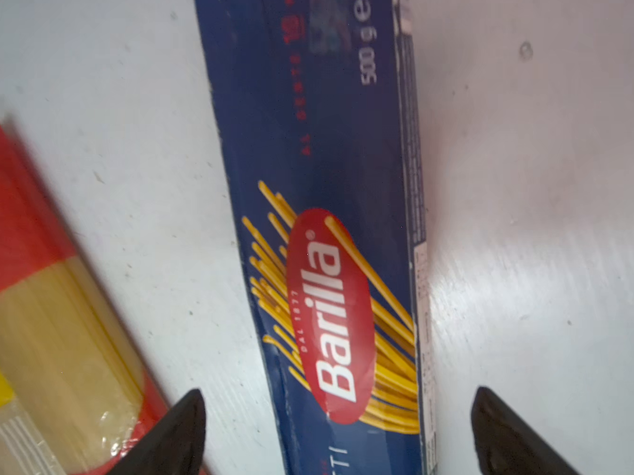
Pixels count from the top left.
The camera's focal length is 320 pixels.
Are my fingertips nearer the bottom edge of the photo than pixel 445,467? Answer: no
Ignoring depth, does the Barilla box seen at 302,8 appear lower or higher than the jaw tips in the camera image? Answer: higher
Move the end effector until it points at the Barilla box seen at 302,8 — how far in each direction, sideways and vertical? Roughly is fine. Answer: left by 0.01 m, up by 0.10 m
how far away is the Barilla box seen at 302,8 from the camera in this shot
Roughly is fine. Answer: approx. 0.10 m
